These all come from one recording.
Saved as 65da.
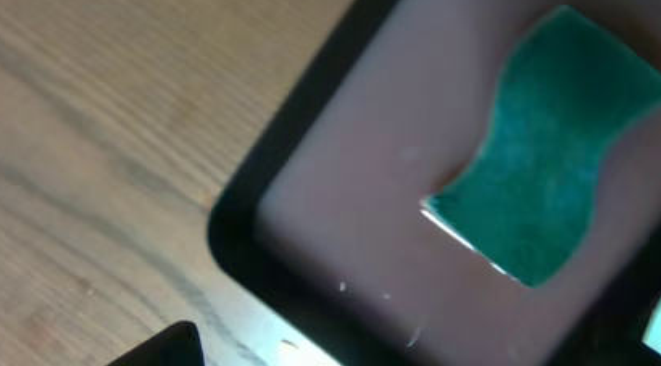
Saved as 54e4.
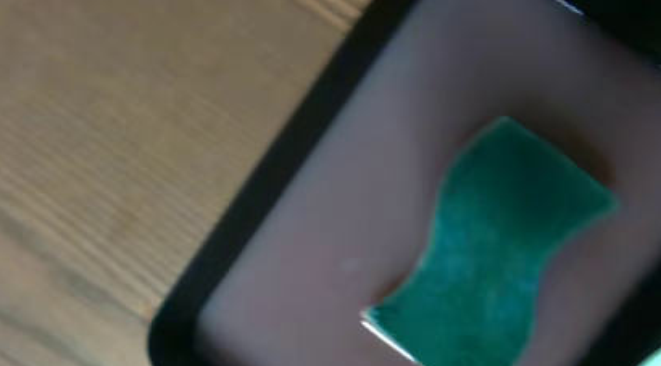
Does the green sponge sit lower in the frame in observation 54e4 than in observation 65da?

yes

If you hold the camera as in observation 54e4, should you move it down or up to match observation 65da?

down

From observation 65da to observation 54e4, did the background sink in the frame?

yes

